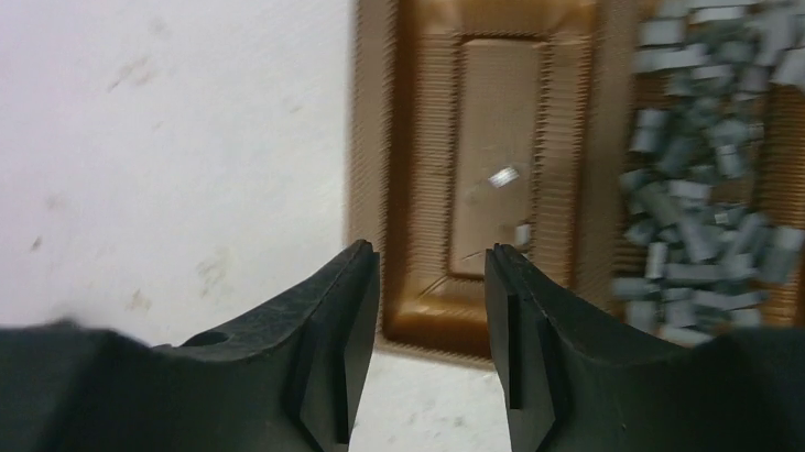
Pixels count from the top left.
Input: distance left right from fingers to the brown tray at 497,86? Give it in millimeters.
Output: 35 millimeters to the right
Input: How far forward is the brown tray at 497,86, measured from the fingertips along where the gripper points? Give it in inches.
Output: 5.2 inches
